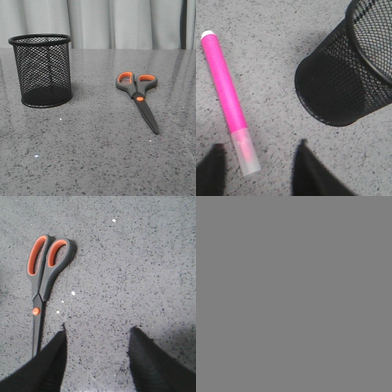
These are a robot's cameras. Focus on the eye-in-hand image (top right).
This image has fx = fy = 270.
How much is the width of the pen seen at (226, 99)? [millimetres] Approximately 16 mm.
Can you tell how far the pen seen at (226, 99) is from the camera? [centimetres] Approximately 23.1 cm.
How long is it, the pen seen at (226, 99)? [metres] Approximately 0.130 m.
